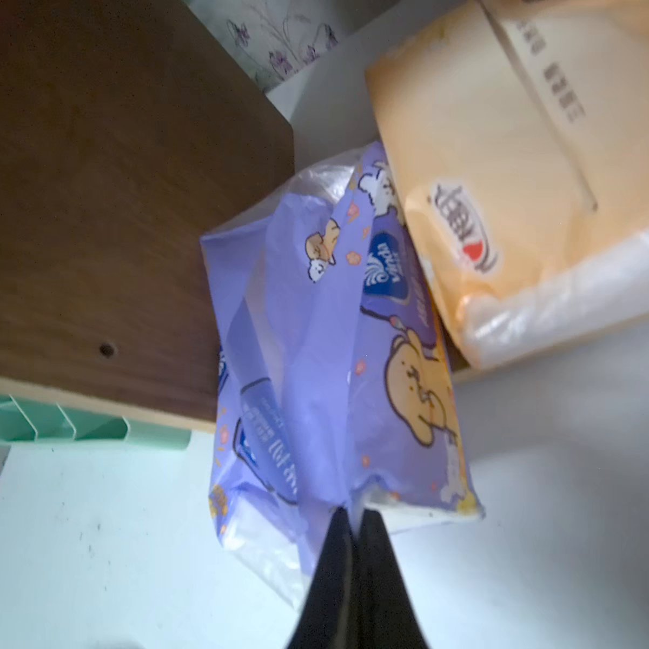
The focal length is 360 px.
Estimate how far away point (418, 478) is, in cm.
9.2
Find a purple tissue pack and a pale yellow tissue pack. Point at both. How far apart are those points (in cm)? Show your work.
Purple tissue pack: at (354, 409), depth ≈ 9.5 cm
Pale yellow tissue pack: at (621, 158), depth ≈ 8.4 cm
Difference across the image ≈ 8.3 cm
Depth difference = 9.5 − 8.4 = 1.1 cm
Distance = √(difference across the image² + depth difference²) = √(8.3² + 1.1²) = 8.4 cm
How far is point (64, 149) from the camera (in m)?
0.132
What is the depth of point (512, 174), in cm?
9.6
